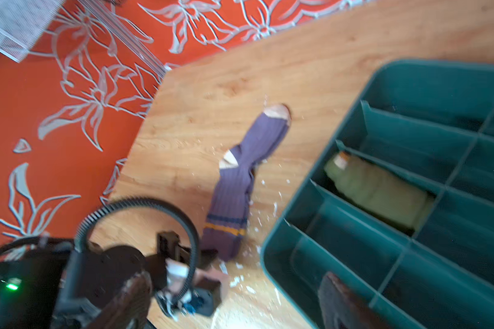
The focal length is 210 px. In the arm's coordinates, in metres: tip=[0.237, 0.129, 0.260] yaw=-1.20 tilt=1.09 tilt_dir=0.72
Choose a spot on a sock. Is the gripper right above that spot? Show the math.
Sock: pixel (227, 217)
Going straight down, the gripper lands at: (335, 289)
Gap right in the image ≈ -0.169 m
Gap up in the image ≈ 0.119 m
Image right, in the arm's axes = (cos(yaw), sin(yaw)) = (cos(-1.20), sin(-1.20)) = (0.362, -0.932)
Image up, in the arm's axes = (-sin(yaw), cos(yaw)) = (0.932, 0.362)
Move = gap right × image right + gap up × image up = -0.169 × (0.362, -0.932) + 0.119 × (0.932, 0.362) = (0.050, 0.201) m
New position = tip + move = (0.237, 0.129) + (0.050, 0.201) = (0.287, 0.330) m
Distance to move = √(0.050² + 0.201²) = 0.207 m
Lined up (within 0.02 m)? 0.207 ≥ 0.02, so no
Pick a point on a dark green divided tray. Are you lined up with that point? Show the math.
Dark green divided tray: pixel (461, 315)
Going straight down, the gripper lands at: (335, 289)
Gap right in the image ≈ 0.114 m
Gap up in the image ≈ -0.023 m
Image right, in the arm's axes = (cos(yaw), sin(yaw)) = (cos(-1.20), sin(-1.20)) = (0.362, -0.932)
Image up, in the arm's axes = (-sin(yaw), cos(yaw)) = (0.932, 0.362)
Move = gap right × image right + gap up × image up = 0.114 × (0.362, -0.932) + (-0.023) × (0.932, 0.362) = (0.020, -0.115) m
New position = tip + move = (0.237, 0.129) + (0.020, -0.115) = (0.257, 0.014) m
Distance to move = √(0.020² + (-0.115)²) = 0.117 m
Lined up (within 0.02 m)? 0.117 ≥ 0.02, so no
